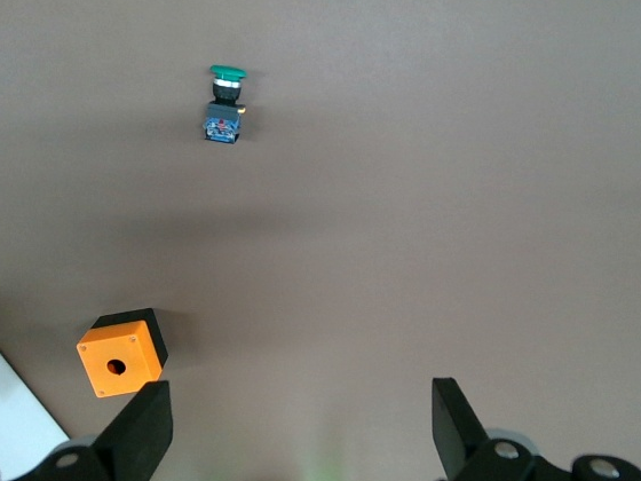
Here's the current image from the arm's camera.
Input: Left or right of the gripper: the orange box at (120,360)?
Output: For the orange box at (120,360), it's left.
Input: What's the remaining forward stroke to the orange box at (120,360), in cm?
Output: Still 34.5 cm.
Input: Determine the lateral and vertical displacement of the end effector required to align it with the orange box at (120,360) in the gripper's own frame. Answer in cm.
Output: You'd move 23.5 cm to the left and 14.0 cm down.
